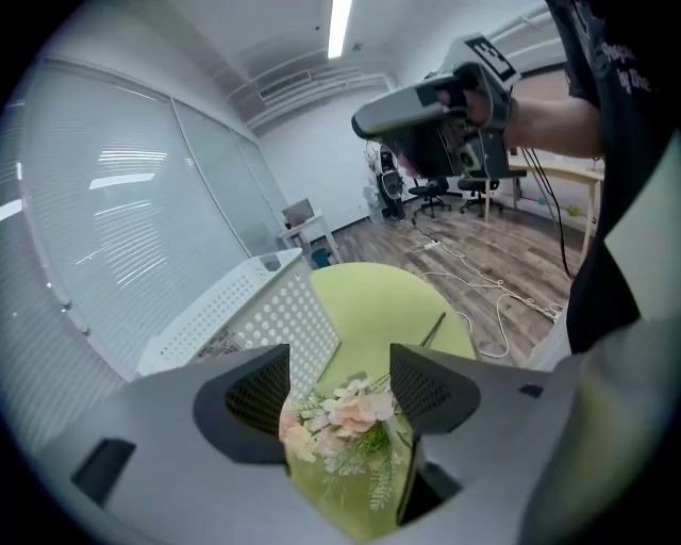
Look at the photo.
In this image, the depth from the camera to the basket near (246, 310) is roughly 17 centimeters.
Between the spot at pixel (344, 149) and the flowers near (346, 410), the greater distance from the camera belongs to the spot at pixel (344, 149).
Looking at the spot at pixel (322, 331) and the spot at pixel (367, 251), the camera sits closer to the spot at pixel (322, 331).
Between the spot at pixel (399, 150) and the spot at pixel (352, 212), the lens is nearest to the spot at pixel (399, 150).
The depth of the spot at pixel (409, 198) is 344 centimeters.
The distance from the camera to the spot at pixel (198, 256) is 73 centimeters.
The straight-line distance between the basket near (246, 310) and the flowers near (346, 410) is 21 centimeters.
